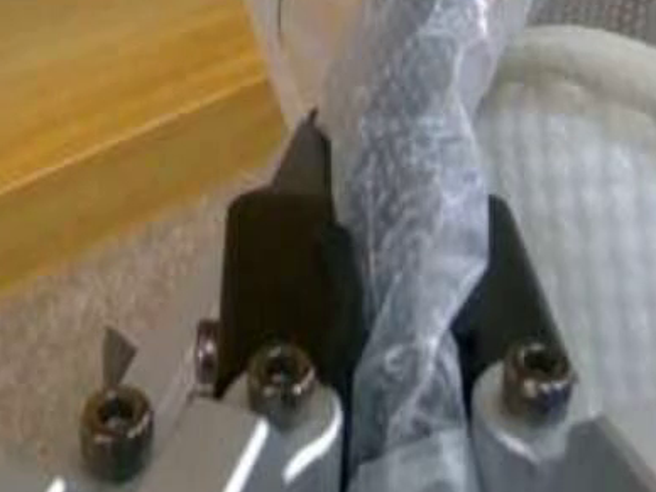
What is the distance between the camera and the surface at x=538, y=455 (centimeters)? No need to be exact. 10 centimeters.
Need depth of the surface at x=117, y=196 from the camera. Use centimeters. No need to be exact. 53 centimeters.
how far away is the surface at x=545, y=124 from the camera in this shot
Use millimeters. 194 millimeters.
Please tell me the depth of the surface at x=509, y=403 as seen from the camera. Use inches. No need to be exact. 4 inches.
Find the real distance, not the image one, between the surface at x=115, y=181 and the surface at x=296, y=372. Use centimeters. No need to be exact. 43 centimeters.
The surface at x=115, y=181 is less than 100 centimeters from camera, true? Yes.
